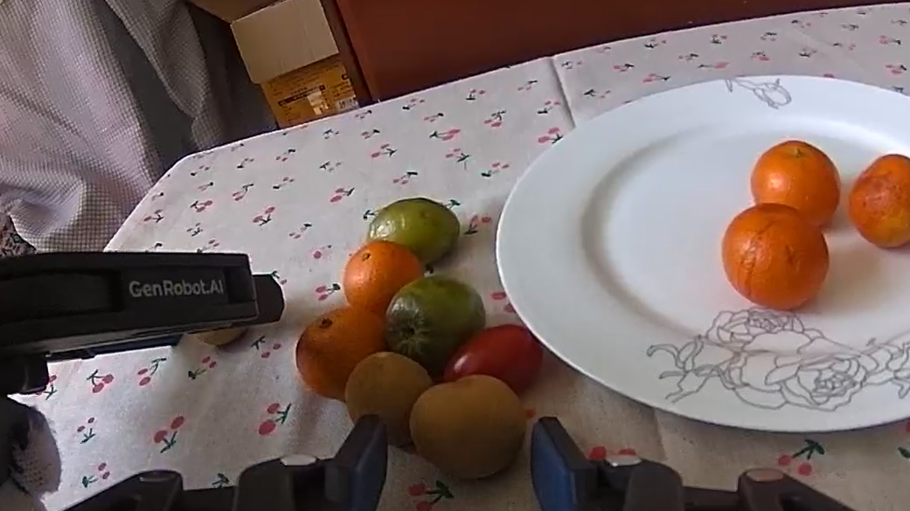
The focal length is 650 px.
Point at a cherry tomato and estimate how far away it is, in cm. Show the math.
Position in the image: (507, 352)
Edge pixels: (458, 349), (541, 363)
Size in pixels = √((541 - 458)² + (363 - 349)²) = 84 px
Real size ≈ 2.4 cm
Distance = focal length · real size / size in pixels = 650 · 2.4 / 84 = 18.6 cm
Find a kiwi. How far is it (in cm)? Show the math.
Position in the image: (468, 423)
Edge pixels: (414, 444), (524, 413)
Size in pixels = √((524 - 414)² + (444 - 413)²) = 114 px
Real size ≈ 2.9 cm
Distance = focal length · real size / size in pixels = 650 · 2.9 / 114 = 16.5 cm
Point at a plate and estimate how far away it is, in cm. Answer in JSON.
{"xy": [609, 233], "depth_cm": 23.1}
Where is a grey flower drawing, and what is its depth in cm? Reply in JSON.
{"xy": [769, 360], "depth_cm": 15.8}
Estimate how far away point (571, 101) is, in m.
0.341
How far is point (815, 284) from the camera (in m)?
0.168
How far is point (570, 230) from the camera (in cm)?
23.2
